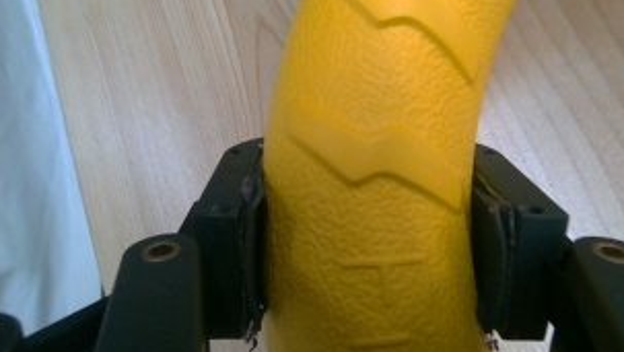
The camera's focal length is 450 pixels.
Operator: Give the 3D distance separating the surface at <569, 252> and the surface at <565, 46>. Give it in meters. No need to be exact. Tell me briefly.
Robot: About 0.12 meters apart.
Operator: Say which is nearer to the lens: the surface at <54, 31> or the surface at <565, 46>. Tell me briefly.
Robot: the surface at <565, 46>
Operator: Seen from the camera, which is farther off, the surface at <108, 157> or the surface at <569, 252>? Tell me briefly.
Robot: The more distant is the surface at <108, 157>.
Operator: Can you estimate how far the surface at <108, 157> is from the surface at <184, 106>? Give it in meters. No need to be exact. Tell me briefly.
Robot: 0.04 meters or so.
Operator: Does the surface at <52, 95> appear closer to the camera than the surface at <598, 5> in this picture? Reply YES or NO.
Robot: NO
Operator: For the log: distance between the surface at <54, 31> and the surface at <598, 5>? Give it in meters. No need to be exact. Tell me briefly.
Robot: Roughly 0.24 meters.
Operator: How far off is the surface at <184, 106> from whoever took this picture? Give it in meters. No need to be exact. Tell me briefly.
Robot: The surface at <184, 106> sits about 0.19 meters away.
